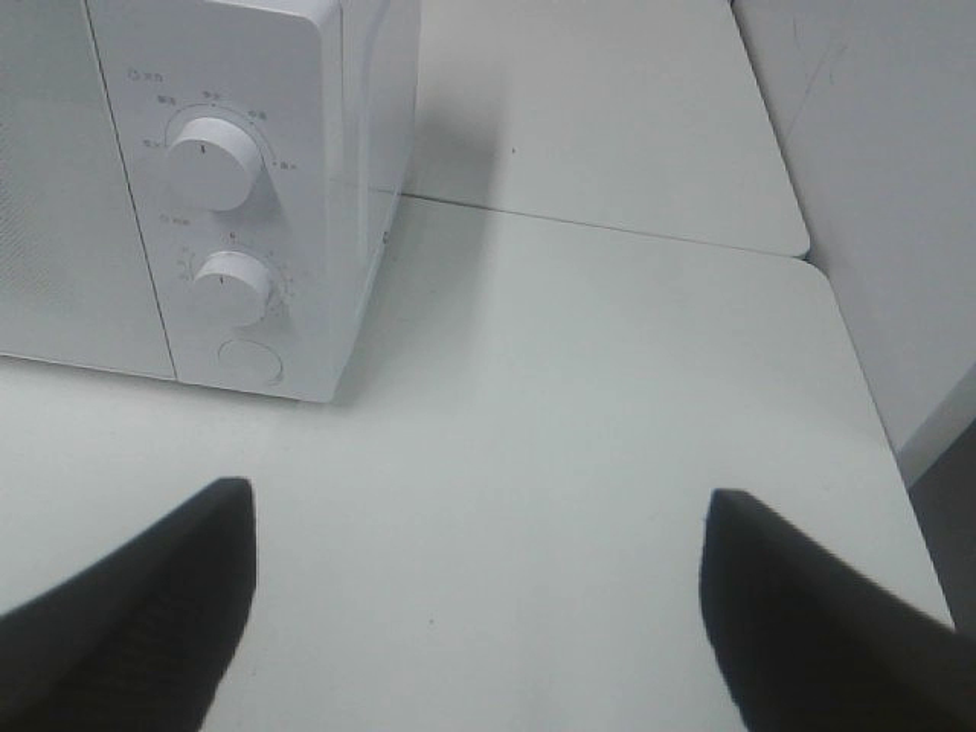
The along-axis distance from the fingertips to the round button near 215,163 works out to 22 cm.
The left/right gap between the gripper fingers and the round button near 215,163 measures 11 cm left.
